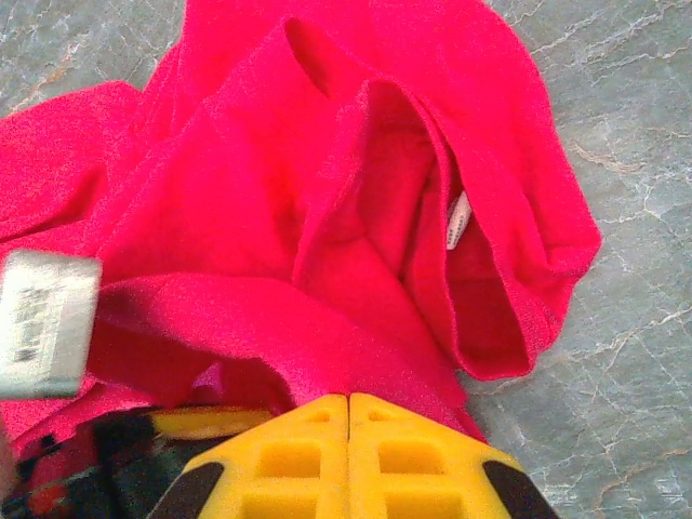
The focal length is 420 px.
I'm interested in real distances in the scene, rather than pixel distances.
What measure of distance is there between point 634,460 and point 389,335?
112 mm

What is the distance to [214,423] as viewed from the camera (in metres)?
0.155

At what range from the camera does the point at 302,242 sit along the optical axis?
0.570 ft

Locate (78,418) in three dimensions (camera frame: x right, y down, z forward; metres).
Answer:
(-0.144, 0.086, 0.221)

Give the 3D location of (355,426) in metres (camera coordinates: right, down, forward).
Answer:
(0.001, 0.030, 0.075)

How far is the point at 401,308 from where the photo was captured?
17.5cm

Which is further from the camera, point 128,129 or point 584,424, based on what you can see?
point 128,129

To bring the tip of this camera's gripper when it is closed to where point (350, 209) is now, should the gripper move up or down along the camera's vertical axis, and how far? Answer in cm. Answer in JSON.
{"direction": "up", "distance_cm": 5.5}

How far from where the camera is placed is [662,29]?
169 mm

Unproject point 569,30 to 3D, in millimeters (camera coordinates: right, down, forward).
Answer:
(93, -96, 178)

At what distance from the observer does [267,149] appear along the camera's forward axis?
0.584ft

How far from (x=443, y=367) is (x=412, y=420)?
0.333ft

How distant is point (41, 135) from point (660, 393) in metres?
0.331

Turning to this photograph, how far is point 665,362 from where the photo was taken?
168mm

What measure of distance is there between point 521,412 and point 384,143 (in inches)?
5.12

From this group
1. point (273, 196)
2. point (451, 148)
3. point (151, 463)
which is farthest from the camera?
point (273, 196)

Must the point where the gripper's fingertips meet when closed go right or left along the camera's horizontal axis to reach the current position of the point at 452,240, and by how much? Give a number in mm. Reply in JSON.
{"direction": "right", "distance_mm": 41}

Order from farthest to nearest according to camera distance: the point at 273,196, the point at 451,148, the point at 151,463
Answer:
1. the point at 273,196
2. the point at 451,148
3. the point at 151,463

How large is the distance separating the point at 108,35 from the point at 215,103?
13.4 centimetres

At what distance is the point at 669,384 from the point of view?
16.7 centimetres

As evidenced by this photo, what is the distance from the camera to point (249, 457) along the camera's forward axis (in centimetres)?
6.6

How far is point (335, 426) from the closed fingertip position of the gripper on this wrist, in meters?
0.019

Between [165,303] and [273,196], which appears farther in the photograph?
[273,196]

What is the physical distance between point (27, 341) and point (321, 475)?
0.105 metres

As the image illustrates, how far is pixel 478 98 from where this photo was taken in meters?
0.174

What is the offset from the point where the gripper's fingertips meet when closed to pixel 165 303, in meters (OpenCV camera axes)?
(-0.061, -0.020, 0.044)
